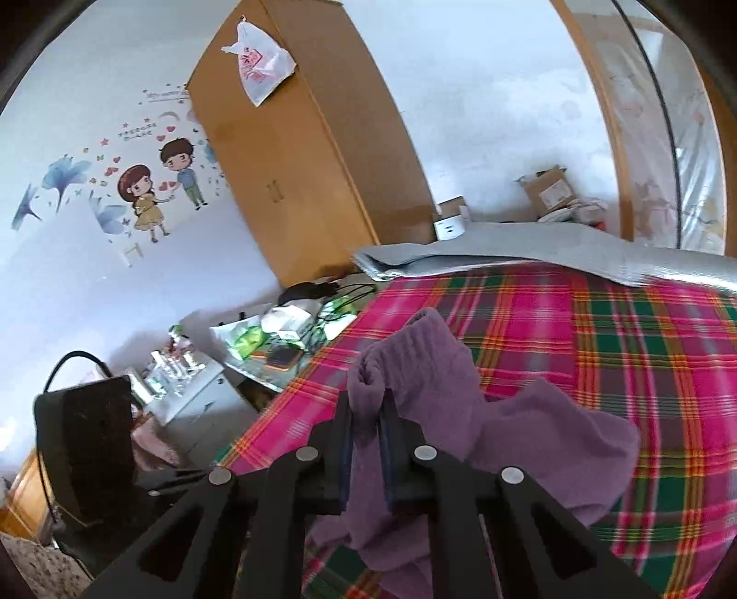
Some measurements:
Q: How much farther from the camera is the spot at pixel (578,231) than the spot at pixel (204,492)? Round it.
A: roughly 66 centimetres
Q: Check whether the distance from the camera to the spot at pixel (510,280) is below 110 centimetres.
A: yes
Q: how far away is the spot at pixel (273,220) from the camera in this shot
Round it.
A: roughly 129 centimetres
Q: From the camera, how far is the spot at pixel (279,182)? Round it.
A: roughly 110 centimetres
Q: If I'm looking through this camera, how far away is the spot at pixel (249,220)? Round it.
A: roughly 142 centimetres
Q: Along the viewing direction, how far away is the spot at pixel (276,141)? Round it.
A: roughly 95 centimetres
